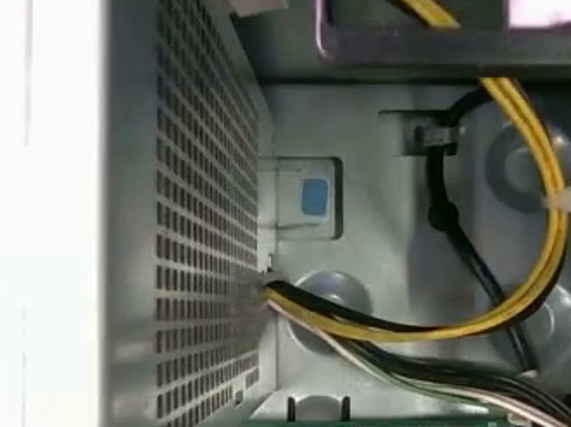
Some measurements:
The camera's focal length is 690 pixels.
Work out whether the surface at (266, 12) or the surface at (468, 389) is the more distant one.
(A) the surface at (468, 389)
(B) the surface at (266, 12)

A

Estimate depth: the surface at (535, 362).
(A) 0.208 metres
(B) 0.442 metres

A

Tell me the distance from the viewpoint to the surface at (425, 298).
(A) 0.216 metres
(B) 0.112 metres

A

What depth would a depth sensor at the camera report for the surface at (449, 364)?
(A) 0.209 metres
(B) 0.102 metres

A

As seen in the photo, which lies farther from the camera: the surface at (287, 81) or the surface at (523, 414)?
(A) the surface at (287, 81)
(B) the surface at (523, 414)

A

